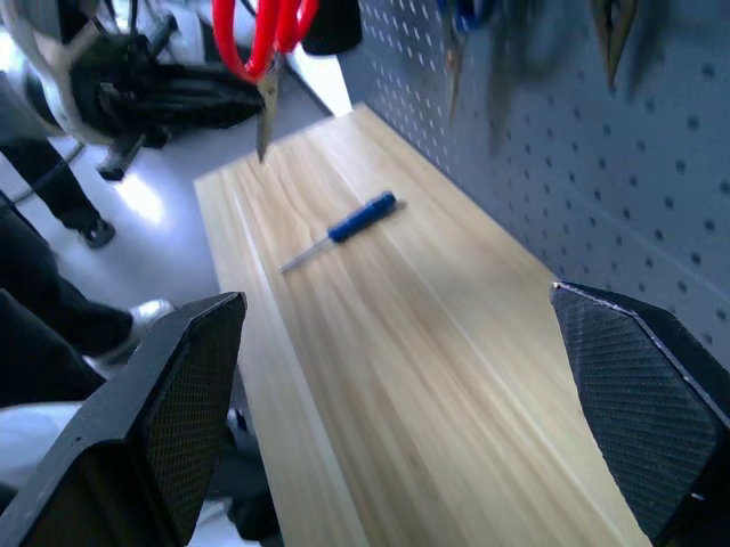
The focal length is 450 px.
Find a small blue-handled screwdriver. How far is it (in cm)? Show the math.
Position in the image: (379, 207)
Edges: (281, 268), (394, 198)
Size in the image = sqrt((394 - 281)^2 + (268 - 198)^2) = 133 px
Physical size ≈ 14.9 cm
Depth = focal length * physical size / size in the image = 450 * 14.9 / 133 = 50.4 cm
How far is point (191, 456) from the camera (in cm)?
7.1
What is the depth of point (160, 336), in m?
0.075
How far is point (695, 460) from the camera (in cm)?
6.1
